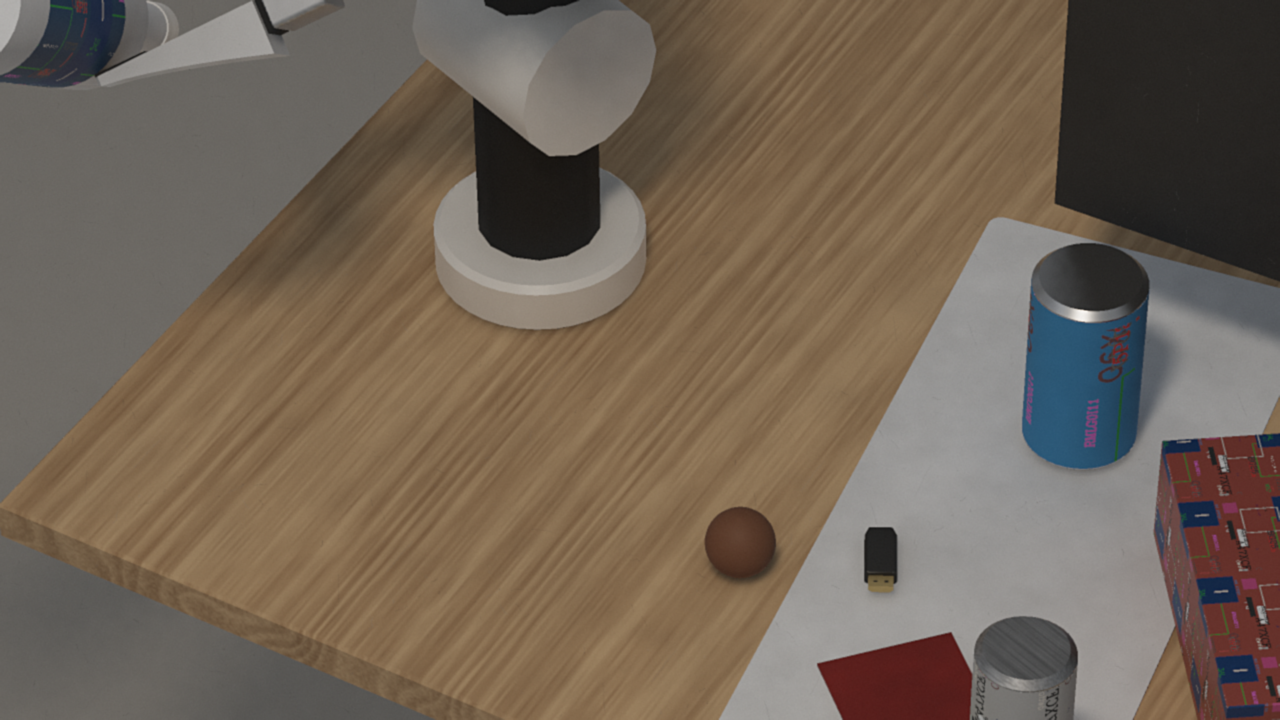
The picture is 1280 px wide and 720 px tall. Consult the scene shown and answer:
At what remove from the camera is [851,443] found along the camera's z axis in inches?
104.34

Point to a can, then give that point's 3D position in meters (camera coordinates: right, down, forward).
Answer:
(1084,355), at (0.248, -0.003, 2.563)

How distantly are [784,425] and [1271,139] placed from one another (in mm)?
340

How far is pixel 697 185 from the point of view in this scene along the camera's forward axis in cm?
282.0

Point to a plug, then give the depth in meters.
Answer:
(880, 559), 2.564 meters

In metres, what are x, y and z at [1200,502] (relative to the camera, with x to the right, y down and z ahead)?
(0.305, 0.078, 2.504)

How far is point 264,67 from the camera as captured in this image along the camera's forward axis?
13.654 feet

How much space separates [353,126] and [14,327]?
382 mm

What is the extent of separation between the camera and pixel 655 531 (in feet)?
8.526

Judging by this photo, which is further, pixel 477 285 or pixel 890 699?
pixel 477 285

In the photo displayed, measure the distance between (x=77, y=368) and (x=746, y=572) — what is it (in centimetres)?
142.3

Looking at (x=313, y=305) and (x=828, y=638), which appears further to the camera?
(x=313, y=305)

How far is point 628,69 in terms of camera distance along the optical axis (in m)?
2.637

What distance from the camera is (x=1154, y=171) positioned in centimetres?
257.0

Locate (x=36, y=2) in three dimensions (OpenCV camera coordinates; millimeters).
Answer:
(-297, -176, 2265)

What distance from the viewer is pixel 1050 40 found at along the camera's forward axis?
2922 mm

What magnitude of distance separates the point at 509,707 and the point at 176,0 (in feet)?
6.057

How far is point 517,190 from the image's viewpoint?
2.683 m

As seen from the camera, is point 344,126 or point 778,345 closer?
point 778,345
